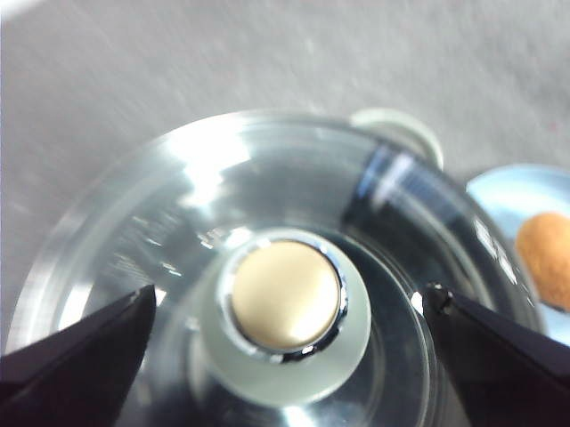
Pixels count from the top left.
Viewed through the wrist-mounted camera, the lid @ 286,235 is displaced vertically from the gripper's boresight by 10 millimeters up.
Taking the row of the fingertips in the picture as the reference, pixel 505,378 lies below it.
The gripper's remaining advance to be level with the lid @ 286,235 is 26 millimeters.
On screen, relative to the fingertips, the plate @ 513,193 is higher.
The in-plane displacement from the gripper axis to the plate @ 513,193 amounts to 204 millimeters right and 42 millimeters down.
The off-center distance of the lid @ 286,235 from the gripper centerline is 2 millimeters left.
